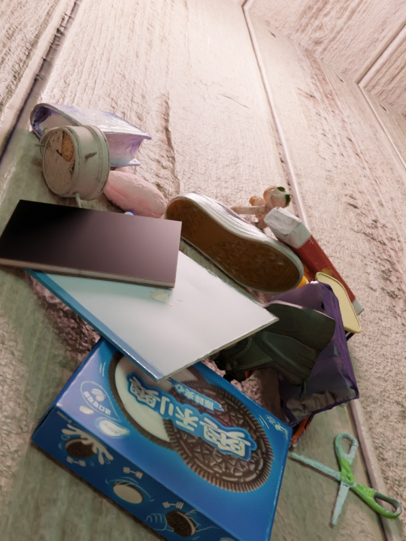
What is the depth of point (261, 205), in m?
1.174
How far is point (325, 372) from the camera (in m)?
0.862
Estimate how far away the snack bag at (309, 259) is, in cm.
109.3
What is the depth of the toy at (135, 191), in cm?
103.5
